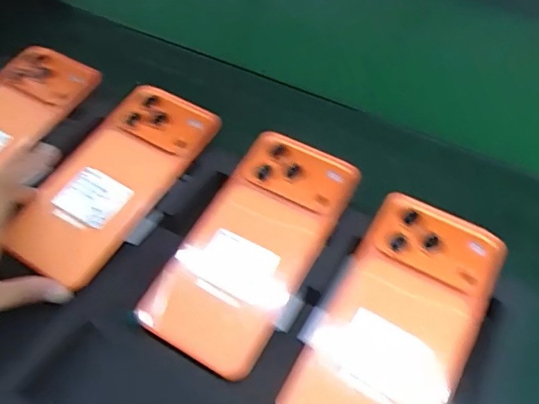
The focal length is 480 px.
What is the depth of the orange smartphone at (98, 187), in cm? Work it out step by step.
Edges: (184, 100), (35, 272)
True size across the line of sight ~ 16.8 cm
Size in pixels = sqrt((184 - 35)**2 + (272 - 100)**2) = 228 px
Depth = focal length * true size / size in pixels = 480 * 16.8 / 228 = 35.4 cm
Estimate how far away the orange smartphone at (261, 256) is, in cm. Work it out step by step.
Edges: (309, 146), (184, 354)
True size across the line of sight ~ 16.1 cm
Size in pixels = sqrt((309 - 184)**2 + (354 - 146)**2) = 243 px
Depth = focal length * true size / size in pixels = 480 * 16.1 / 243 = 31.8 cm
